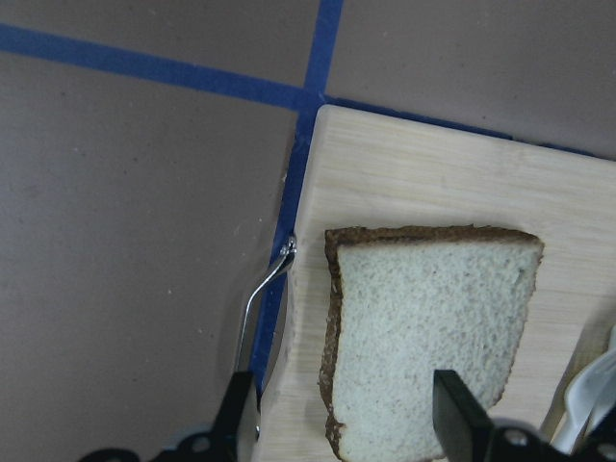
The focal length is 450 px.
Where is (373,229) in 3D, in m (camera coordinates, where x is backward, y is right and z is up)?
(-0.213, 0.030, 0.001)

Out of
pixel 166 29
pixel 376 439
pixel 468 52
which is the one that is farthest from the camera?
pixel 376 439

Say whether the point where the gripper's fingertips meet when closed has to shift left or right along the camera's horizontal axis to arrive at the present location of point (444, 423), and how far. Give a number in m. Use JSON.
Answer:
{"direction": "right", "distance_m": 0.030}

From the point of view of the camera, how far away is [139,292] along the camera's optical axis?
0.211 m

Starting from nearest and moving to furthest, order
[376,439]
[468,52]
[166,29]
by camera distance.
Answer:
1. [166,29]
2. [468,52]
3. [376,439]

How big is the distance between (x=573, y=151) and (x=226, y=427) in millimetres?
221

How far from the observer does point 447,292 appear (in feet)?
0.707

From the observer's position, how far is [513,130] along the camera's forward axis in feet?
0.739

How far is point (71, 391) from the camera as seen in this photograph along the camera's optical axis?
0.720ft

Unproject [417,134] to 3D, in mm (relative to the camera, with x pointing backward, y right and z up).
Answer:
(-202, 48, 44)

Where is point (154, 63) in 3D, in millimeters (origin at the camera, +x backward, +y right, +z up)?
(-182, -63, 68)

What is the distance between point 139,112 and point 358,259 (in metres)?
0.113

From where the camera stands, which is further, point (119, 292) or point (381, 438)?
point (381, 438)

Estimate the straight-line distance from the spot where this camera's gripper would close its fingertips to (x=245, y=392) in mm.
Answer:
40

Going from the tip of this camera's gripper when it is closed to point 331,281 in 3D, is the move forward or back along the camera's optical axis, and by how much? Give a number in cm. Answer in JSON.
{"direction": "forward", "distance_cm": 5.2}

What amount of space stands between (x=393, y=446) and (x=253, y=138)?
6.92 inches

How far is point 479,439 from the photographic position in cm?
11.1

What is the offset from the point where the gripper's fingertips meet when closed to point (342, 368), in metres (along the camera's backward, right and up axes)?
(-0.056, 0.004, -0.009)

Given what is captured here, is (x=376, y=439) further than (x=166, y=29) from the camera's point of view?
Yes

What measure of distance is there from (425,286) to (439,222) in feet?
0.105

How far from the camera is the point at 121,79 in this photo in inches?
7.13

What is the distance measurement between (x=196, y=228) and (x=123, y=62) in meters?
0.076

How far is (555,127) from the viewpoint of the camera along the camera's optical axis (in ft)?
0.752

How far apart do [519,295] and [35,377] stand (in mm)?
239

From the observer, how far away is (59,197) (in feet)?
0.624

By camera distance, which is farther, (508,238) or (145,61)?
(508,238)

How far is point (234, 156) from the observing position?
20.0 centimetres
